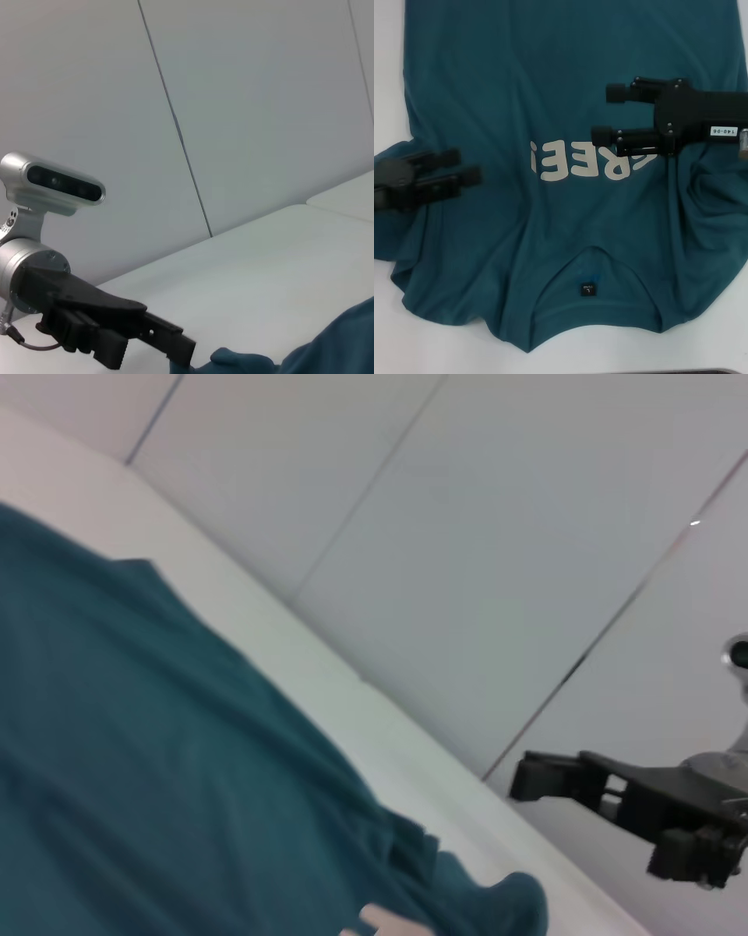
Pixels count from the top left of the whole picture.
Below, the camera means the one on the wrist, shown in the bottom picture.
Query: is the teal cloth @ (141, 771) closer than 660 mm to the camera
Answer yes or no.
Result: Yes.
Query: How far is the teal cloth @ (141, 771) located from point (424, 442) (mm)? Reply in plain English.
Result: Taking depth into account, the teal cloth @ (141, 771) and point (424, 442) are 723 mm apart.
Query: Please determine how far apart point (519, 618) and point (493, 577) are. I need it in mm. Reply in plain English.
Result: Taking depth into account, point (519, 618) and point (493, 577) are 67 mm apart.
Query: Tell me the distance from the camera to point (424, 442). I need it in mm. Reply in plain English.
Result: In camera coordinates, point (424, 442) has a depth of 990 mm.
Query: How far from the camera would you say point (519, 618) is (mm)? Reply in plain English.
Result: Point (519, 618) has a depth from the camera of 913 mm.
Query: farther from camera: point (196, 631) than point (493, 577)? Answer yes or no.
Result: No.
Query: Does the camera see point (160, 499) from a shorter distance than point (560, 893)? Answer yes or no.
Result: No.
